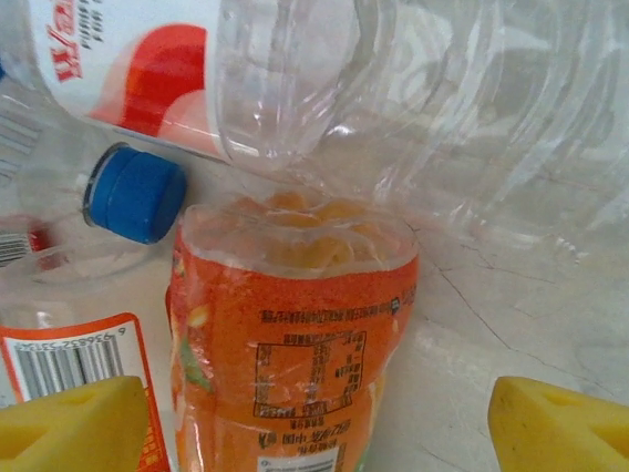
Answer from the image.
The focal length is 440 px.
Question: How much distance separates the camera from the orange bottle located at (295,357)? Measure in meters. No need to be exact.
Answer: approx. 0.09 meters

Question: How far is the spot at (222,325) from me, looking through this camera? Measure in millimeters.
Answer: approx. 87 millimeters

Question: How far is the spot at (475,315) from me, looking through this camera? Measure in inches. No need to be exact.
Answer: approx. 5 inches

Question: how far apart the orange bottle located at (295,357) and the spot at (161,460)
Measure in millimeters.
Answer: approx. 89 millimeters

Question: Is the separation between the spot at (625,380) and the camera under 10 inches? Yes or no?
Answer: yes

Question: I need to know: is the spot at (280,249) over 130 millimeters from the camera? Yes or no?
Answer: no

